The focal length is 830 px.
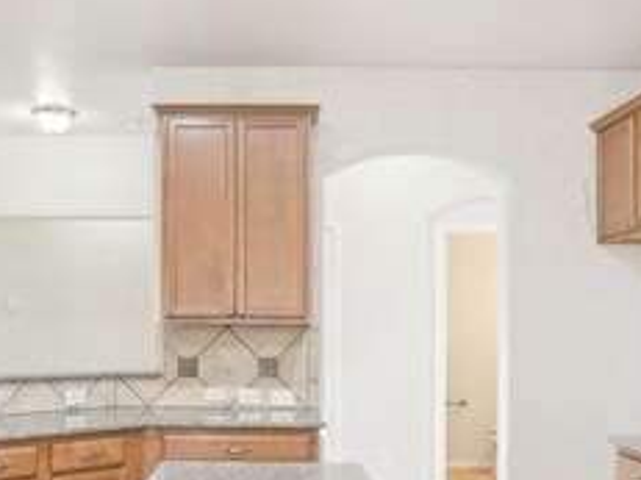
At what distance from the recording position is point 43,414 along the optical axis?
3.83 metres

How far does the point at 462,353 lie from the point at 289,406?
3.42m

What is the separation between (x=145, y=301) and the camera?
249 inches

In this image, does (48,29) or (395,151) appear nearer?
(48,29)

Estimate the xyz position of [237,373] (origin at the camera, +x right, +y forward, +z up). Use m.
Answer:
(-0.44, 4.21, -0.69)

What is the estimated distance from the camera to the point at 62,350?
6203 millimetres

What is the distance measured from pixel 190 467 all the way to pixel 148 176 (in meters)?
3.72

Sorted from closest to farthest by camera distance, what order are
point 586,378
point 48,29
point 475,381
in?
point 48,29 → point 586,378 → point 475,381

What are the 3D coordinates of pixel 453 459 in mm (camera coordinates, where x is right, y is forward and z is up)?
(1127, 7297, -1927)

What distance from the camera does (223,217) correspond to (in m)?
3.99

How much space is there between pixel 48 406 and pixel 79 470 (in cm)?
61

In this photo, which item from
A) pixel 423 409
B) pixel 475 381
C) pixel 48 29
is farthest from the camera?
pixel 475 381

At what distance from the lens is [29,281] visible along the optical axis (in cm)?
619

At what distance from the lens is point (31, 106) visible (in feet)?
16.3

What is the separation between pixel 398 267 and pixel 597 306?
5.28ft

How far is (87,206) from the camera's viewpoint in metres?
5.90

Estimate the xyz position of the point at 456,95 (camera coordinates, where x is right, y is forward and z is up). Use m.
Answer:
(0.67, 4.46, 0.73)

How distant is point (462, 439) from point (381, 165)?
2878 mm

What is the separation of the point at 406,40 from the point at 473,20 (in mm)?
342

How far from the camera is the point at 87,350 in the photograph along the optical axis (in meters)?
6.23

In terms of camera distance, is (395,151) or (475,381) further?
(475,381)

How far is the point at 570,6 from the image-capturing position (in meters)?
3.64

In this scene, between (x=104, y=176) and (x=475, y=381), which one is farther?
(x=475, y=381)
